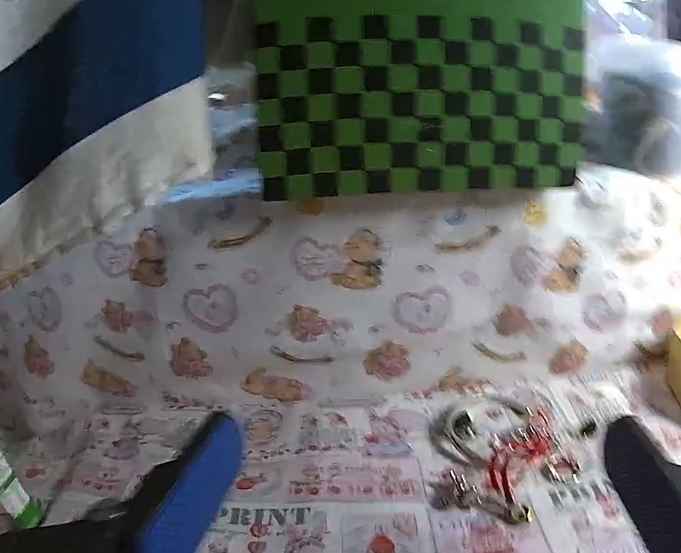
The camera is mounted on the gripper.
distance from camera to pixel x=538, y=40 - 18.7 cm.
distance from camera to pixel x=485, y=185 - 22.1 cm.
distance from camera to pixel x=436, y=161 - 21.6 cm.
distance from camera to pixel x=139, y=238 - 25.5 cm.
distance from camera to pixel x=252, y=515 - 19.8 cm.
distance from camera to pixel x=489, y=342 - 28.1 cm.
